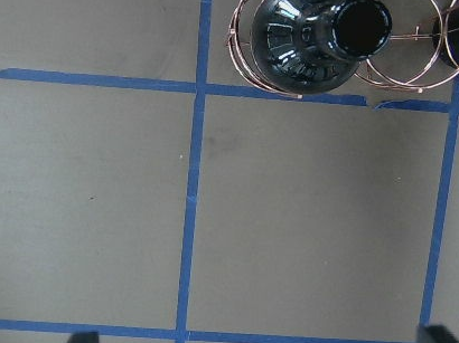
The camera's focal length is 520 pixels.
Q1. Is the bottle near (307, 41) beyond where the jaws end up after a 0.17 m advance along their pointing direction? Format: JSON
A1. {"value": false}

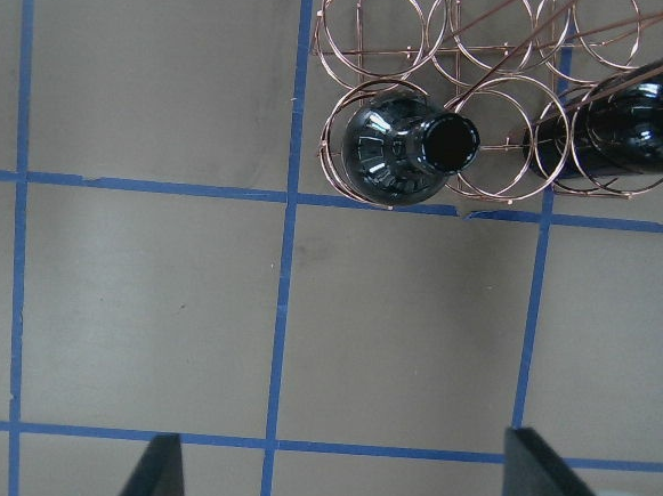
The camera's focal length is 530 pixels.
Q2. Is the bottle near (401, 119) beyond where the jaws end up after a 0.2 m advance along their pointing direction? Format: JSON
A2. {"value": false}

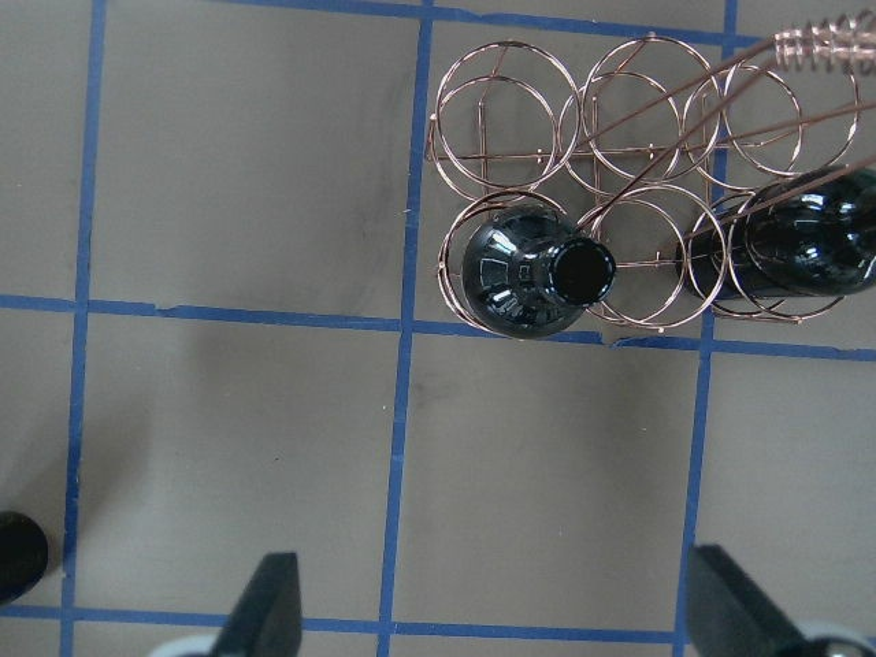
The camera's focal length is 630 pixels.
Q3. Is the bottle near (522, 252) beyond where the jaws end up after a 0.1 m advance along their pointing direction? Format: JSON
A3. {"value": true}

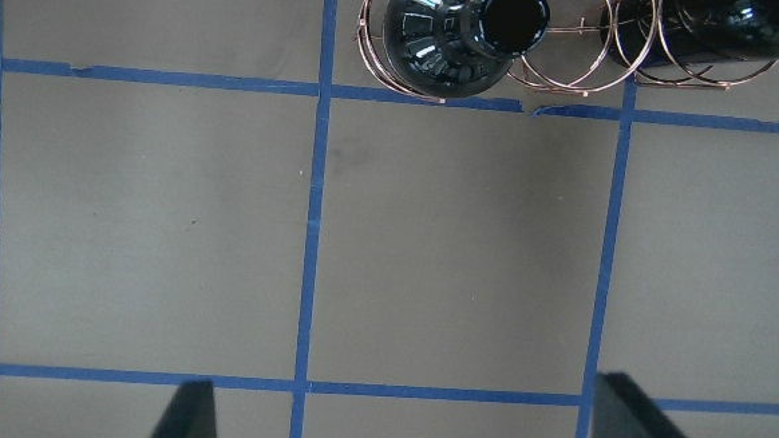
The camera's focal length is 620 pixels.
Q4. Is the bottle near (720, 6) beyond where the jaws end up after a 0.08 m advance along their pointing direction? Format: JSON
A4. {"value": true}

